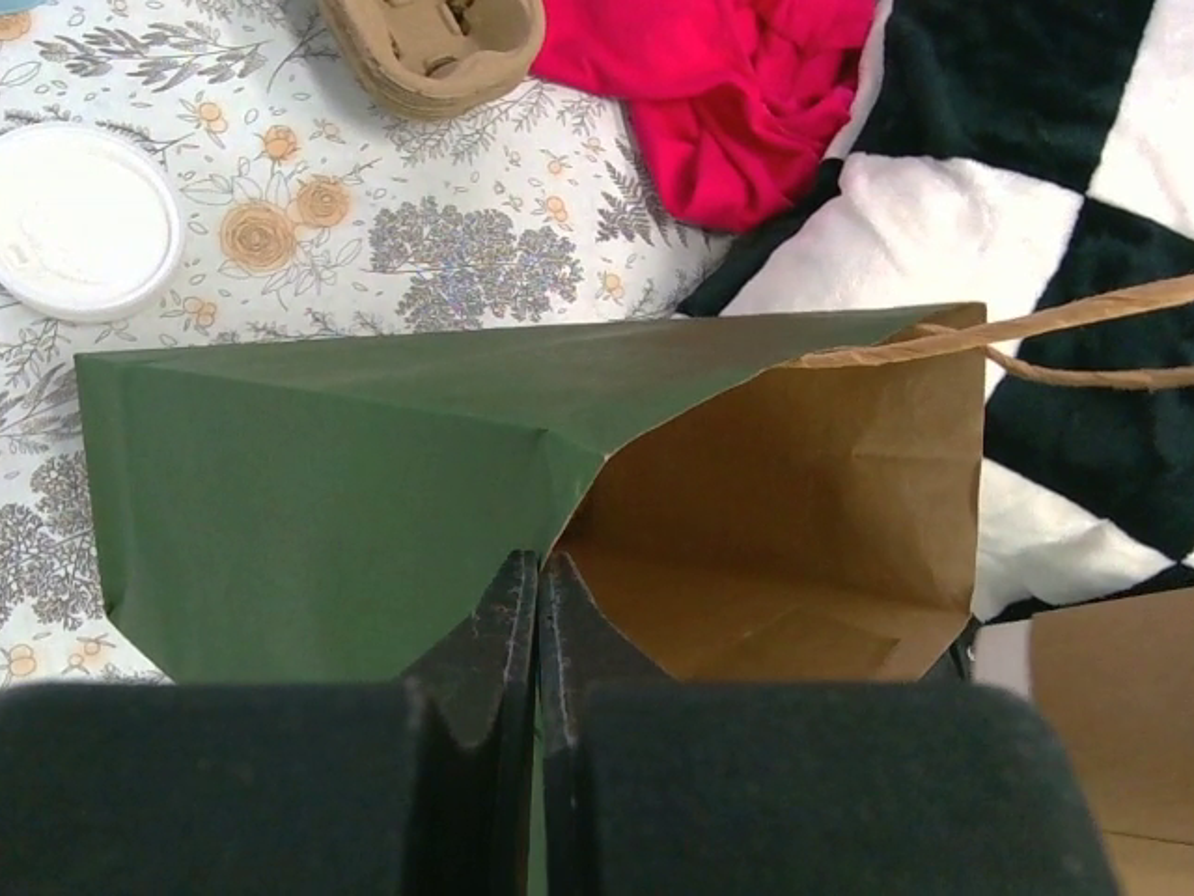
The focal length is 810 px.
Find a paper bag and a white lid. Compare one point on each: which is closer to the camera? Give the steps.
Paper bag: pixel (327, 475), depth ≈ 19.2 cm
White lid: pixel (69, 200), depth ≈ 38.3 cm
Comparison: 19.2 < 38.3
Closer: paper bag
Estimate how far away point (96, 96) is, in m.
0.414
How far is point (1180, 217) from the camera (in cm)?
42.1
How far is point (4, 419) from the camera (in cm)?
39.1
